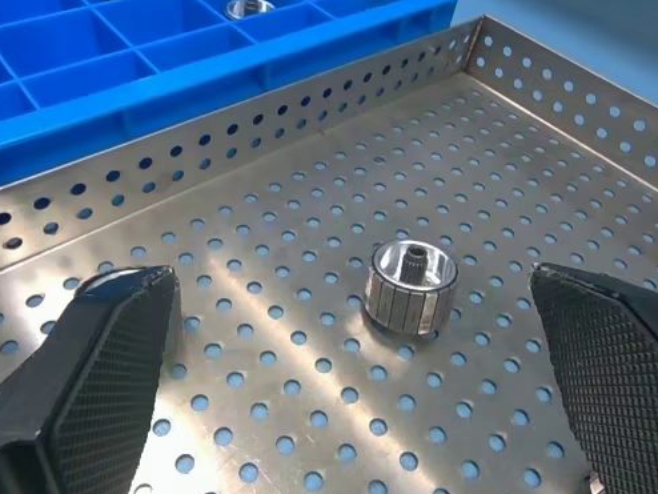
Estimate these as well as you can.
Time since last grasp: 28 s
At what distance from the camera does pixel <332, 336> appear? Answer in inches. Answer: 8.9 inches.
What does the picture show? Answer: A small ribbed metal cylinder sits on a perforated metal tray between two dark gripper fingers, with a blue divided bin behind.
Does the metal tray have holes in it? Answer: Yes, many round holes.
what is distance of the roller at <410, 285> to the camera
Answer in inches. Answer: 8.3 inches.
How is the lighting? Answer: Bright, with reflections on the metal.
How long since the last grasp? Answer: It has been 28 seconds since the last grasp.
